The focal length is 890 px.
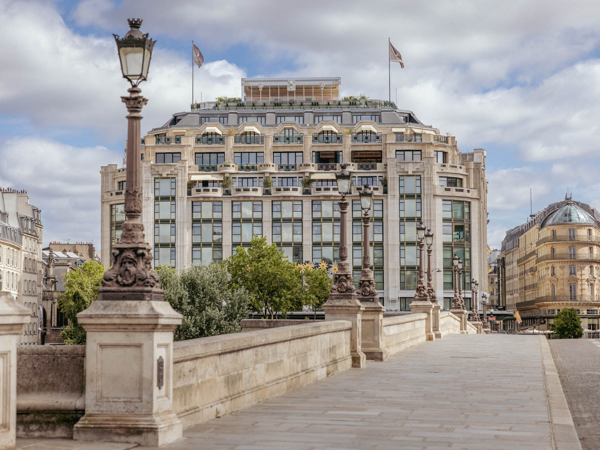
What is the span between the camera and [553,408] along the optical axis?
13.2 m

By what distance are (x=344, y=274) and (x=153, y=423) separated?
11791 millimetres

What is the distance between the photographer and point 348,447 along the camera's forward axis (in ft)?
30.7

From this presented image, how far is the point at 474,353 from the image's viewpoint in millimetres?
26997

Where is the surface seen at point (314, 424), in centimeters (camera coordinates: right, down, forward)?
(18, 243, 1088)

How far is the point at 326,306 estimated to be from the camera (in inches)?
804

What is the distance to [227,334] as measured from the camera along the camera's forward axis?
12230 mm

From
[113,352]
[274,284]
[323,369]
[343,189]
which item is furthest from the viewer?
[274,284]

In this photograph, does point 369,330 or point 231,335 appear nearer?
point 231,335

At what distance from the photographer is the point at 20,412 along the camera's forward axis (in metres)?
9.33

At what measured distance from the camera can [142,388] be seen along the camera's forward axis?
29.7 feet

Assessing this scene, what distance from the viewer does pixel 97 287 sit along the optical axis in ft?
250

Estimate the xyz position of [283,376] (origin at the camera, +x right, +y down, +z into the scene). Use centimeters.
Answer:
(-26, 244, 1440)

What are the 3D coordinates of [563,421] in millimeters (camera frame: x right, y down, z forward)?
(3486, 2592, 11846)

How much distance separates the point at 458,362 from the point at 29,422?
14922 millimetres

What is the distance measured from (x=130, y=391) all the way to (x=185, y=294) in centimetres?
5097

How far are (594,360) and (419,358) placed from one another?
741 cm

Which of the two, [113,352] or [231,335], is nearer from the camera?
[113,352]

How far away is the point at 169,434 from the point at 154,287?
1.54m

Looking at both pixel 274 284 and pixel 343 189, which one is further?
pixel 274 284

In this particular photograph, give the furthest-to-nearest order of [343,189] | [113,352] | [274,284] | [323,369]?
1. [274,284]
2. [343,189]
3. [323,369]
4. [113,352]

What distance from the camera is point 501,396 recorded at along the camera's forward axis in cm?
1477

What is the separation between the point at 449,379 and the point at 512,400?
3.40m
